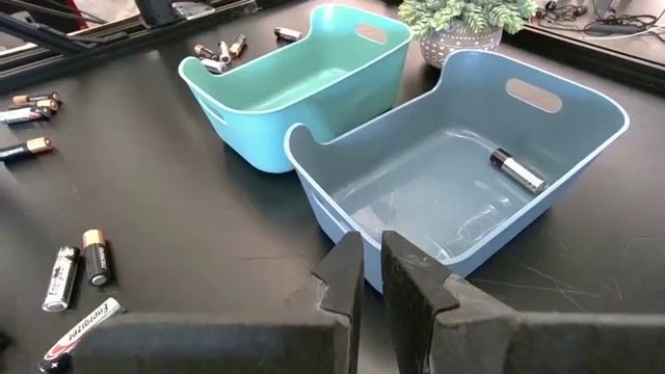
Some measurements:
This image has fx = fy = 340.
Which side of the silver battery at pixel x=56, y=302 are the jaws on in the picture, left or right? right
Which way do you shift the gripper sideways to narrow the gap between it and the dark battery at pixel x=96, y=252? left
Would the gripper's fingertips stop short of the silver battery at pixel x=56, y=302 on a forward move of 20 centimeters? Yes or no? No
